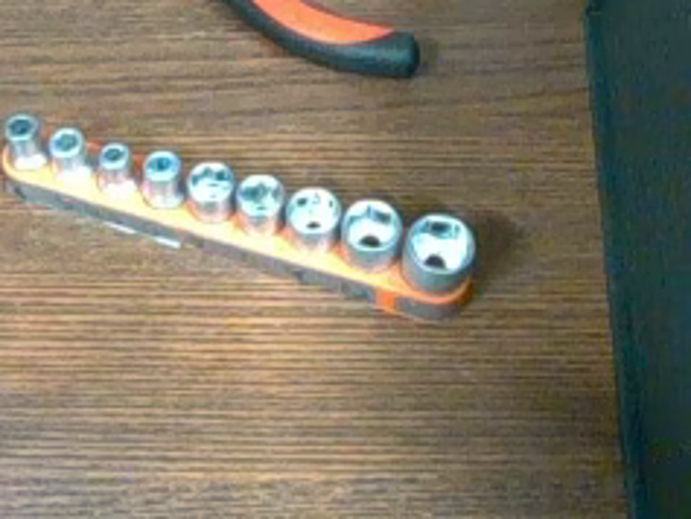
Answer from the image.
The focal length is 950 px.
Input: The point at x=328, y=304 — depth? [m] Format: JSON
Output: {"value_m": 0.23}
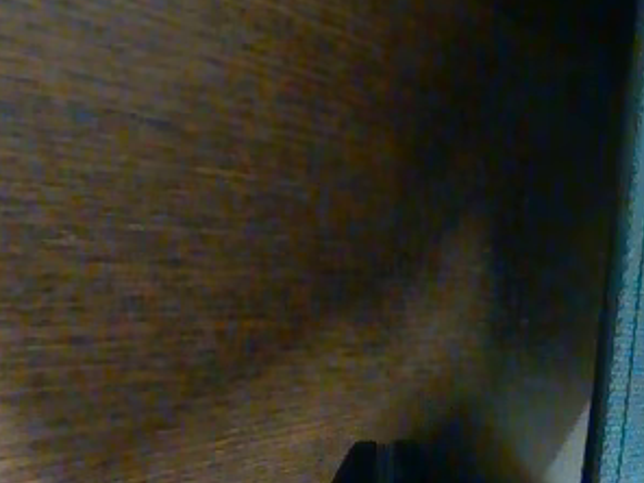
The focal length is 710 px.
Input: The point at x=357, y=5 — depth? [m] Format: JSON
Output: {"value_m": 0.11}
